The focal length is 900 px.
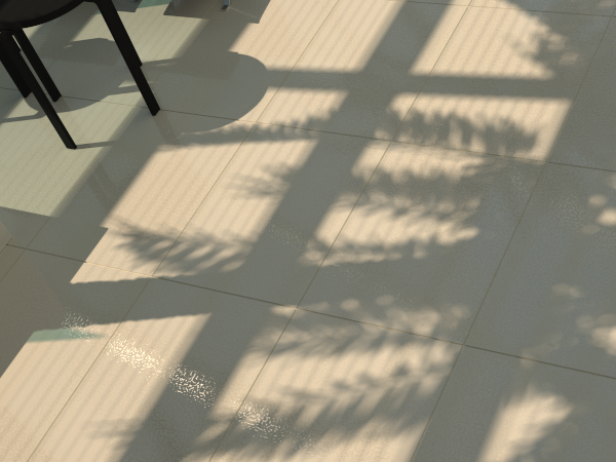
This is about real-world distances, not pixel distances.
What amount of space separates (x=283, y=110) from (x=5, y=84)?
6.46ft

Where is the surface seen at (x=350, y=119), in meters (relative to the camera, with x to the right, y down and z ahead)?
(0.23, -0.58, 4.98)

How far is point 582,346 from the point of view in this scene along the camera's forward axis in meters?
3.59

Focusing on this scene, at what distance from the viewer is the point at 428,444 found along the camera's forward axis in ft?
11.3

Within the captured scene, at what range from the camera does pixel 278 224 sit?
4.56 meters

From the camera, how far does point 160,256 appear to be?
4625 millimetres

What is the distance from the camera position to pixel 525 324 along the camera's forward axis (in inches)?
147

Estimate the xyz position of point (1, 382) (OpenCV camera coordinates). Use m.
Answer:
(-1.44, 0.71, 4.30)

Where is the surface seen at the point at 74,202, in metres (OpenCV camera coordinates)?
(-1.25, -0.13, 5.09)

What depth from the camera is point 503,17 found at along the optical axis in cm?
526

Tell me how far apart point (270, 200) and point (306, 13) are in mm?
1565

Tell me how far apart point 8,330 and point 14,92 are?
1.98 meters

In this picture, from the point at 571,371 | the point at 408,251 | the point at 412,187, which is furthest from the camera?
the point at 412,187

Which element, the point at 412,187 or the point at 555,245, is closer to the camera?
the point at 555,245

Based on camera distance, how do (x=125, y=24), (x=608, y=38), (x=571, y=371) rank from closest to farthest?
(x=571, y=371) → (x=608, y=38) → (x=125, y=24)

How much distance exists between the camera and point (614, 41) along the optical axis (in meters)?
4.87

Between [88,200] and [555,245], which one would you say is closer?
[555,245]

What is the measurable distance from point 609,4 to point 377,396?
2.72 metres

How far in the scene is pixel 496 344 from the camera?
3709 mm

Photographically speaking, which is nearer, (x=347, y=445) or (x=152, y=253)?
(x=347, y=445)

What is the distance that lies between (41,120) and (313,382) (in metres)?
2.76

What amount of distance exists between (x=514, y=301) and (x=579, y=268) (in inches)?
12.8

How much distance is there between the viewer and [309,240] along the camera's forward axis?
4.43 meters
